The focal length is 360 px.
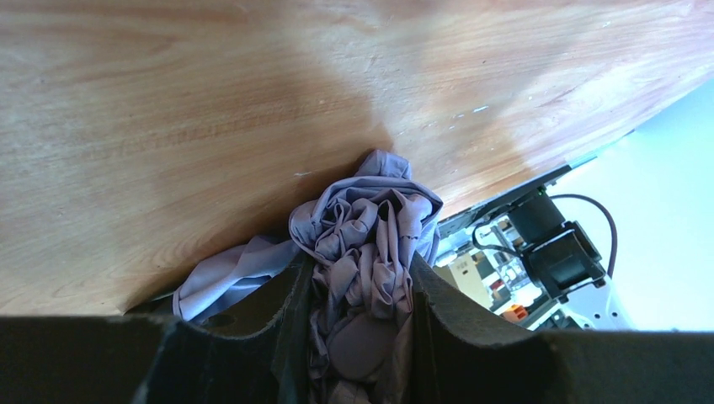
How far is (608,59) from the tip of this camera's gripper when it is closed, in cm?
15.3

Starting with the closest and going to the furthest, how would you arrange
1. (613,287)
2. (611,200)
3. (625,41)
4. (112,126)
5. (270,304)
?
(112,126) → (270,304) → (625,41) → (613,287) → (611,200)

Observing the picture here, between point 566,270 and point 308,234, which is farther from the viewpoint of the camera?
point 566,270

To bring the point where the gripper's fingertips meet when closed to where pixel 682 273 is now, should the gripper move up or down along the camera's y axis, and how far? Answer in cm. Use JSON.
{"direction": "down", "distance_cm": 10.6}

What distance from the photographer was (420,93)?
11.0cm

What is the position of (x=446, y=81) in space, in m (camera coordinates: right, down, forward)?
(0.025, -0.038, 0.111)

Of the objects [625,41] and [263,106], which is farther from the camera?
[625,41]

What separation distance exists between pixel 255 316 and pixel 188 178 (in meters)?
0.04

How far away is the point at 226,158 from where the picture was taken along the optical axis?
8.9cm

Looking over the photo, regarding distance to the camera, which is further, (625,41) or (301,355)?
(625,41)

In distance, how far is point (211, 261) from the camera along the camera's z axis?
5.60 inches

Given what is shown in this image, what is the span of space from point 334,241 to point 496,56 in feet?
0.25

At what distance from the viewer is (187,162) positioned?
83 mm

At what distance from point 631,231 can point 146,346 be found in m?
0.86

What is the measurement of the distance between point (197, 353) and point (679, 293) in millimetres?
882

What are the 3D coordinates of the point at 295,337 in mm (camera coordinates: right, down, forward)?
(-16, 31, 85)

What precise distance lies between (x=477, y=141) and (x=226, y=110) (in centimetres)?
14.7

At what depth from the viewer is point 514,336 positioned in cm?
6.2

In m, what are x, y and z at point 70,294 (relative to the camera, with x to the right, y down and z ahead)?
(-0.090, 0.027, 0.110)

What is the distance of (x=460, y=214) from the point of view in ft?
1.42

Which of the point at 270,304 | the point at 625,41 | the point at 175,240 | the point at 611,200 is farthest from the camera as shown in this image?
the point at 611,200

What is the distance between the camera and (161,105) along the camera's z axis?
2.53 inches

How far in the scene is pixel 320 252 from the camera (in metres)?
0.12

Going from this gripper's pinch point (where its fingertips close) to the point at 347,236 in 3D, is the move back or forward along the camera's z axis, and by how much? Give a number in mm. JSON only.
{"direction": "back", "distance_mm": 30}

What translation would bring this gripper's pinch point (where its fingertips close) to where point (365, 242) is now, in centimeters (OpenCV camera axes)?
(0.2, -0.5, -2.7)

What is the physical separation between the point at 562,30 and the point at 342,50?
0.09 metres

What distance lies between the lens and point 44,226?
0.08 meters
